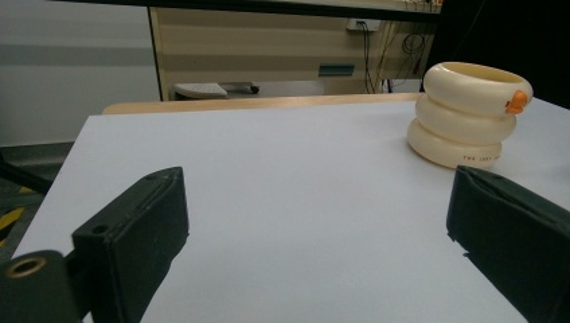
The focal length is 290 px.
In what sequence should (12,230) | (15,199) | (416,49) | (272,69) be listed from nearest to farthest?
(12,230) < (15,199) < (272,69) < (416,49)

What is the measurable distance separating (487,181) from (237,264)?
16.0 centimetres

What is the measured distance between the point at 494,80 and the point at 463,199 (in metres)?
0.317

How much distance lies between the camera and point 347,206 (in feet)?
0.841

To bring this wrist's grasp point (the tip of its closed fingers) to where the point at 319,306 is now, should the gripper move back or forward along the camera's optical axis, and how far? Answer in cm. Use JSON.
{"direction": "forward", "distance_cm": 6.2}

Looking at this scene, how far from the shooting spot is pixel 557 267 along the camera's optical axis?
2.39 inches

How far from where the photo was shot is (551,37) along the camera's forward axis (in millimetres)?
960

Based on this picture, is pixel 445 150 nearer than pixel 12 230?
Yes

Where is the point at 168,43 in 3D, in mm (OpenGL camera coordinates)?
(-505, 508, -1255)

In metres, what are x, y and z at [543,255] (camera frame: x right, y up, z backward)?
(0.056, -0.020, -0.062)

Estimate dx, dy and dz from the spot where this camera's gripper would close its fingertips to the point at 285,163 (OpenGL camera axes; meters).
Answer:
(-0.009, 0.005, -0.194)

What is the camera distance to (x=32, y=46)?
3.538 feet

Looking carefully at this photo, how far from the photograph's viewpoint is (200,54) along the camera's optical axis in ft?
4.351

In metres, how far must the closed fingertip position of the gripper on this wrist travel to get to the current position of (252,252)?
0.114

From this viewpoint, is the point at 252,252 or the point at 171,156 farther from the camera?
the point at 171,156

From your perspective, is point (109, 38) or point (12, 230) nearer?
point (12, 230)

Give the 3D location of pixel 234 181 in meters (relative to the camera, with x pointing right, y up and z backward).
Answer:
(-0.048, -0.018, -0.274)

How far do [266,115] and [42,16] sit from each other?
3.786 feet

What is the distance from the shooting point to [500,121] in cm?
29.0

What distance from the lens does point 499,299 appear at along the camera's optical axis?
189 millimetres

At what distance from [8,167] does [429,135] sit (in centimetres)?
130.6

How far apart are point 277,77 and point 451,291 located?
142.7 cm

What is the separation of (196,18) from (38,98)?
0.721 metres

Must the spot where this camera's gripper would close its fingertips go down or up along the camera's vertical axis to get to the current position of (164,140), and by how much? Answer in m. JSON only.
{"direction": "up", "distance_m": 0.031}

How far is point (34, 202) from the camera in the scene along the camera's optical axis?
1.119 metres

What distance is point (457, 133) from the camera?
30.2 cm

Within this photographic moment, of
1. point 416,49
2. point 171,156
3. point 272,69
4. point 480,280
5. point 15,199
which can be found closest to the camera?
point 480,280
